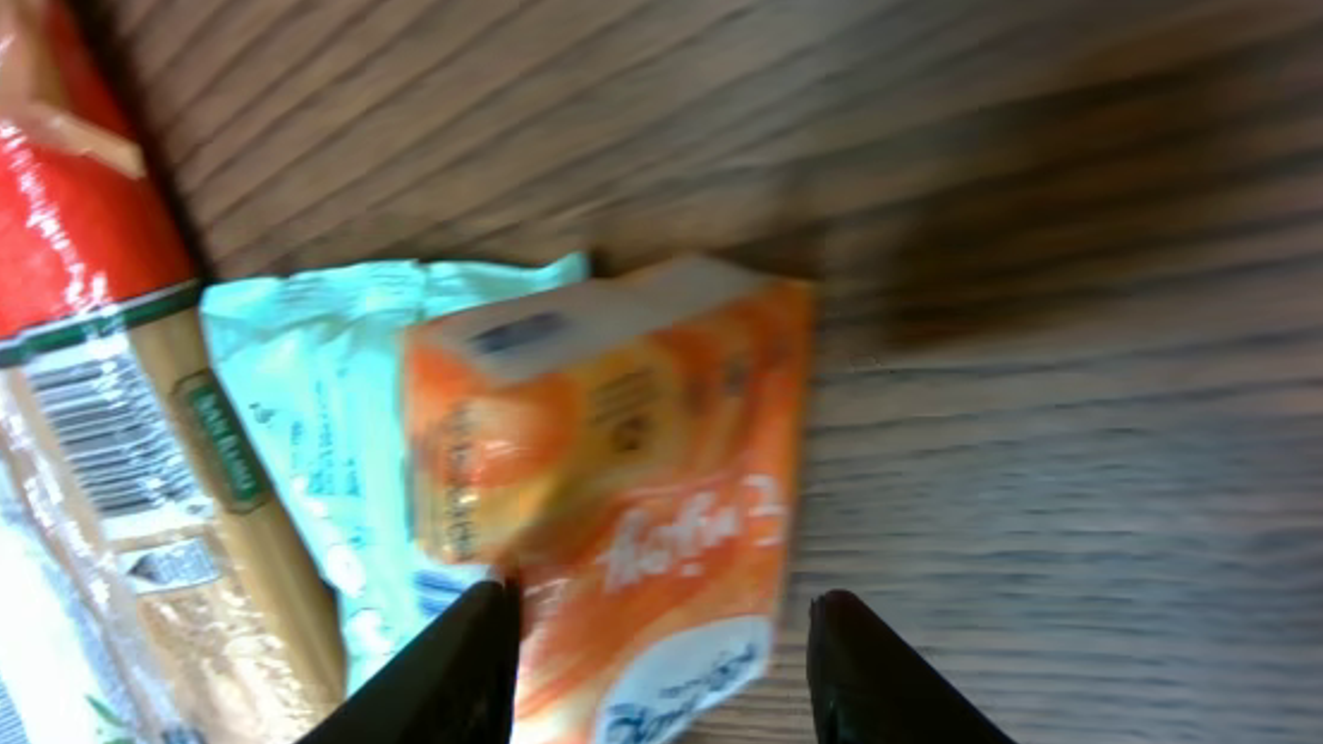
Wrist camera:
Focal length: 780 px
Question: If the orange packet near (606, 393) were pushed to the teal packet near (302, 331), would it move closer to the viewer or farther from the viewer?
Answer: Farther.

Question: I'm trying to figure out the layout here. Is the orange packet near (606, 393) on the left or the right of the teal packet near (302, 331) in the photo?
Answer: Right.

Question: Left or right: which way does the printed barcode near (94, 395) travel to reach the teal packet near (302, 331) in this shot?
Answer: Right.

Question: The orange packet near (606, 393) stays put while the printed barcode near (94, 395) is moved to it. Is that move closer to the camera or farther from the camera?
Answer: Closer.

